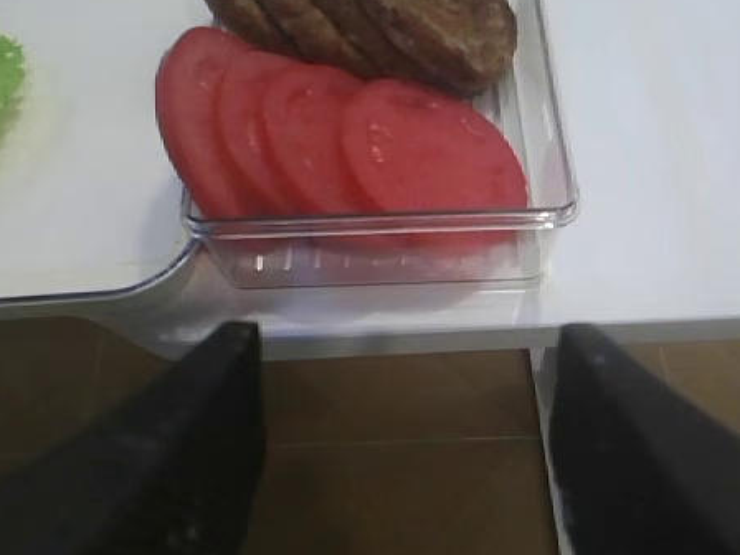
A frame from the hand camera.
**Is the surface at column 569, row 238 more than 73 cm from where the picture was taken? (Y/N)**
N

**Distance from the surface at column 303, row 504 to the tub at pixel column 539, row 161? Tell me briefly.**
Around 88.7 cm.

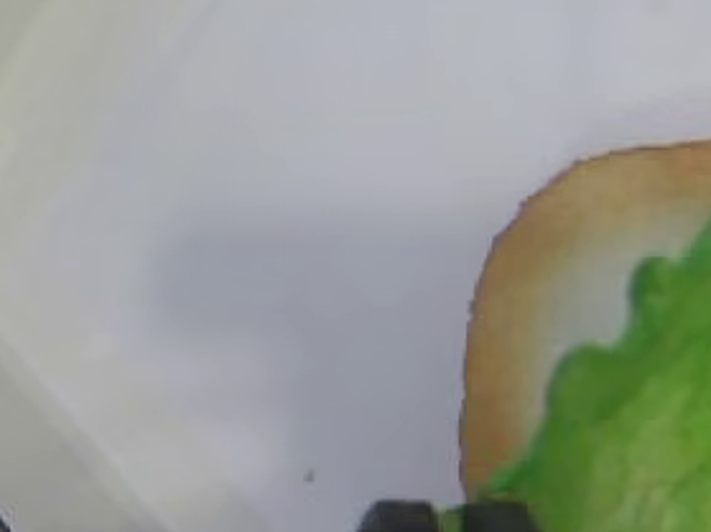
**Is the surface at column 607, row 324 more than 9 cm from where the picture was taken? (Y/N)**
Y

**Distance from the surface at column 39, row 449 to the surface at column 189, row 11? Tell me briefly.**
Around 10.5 cm.

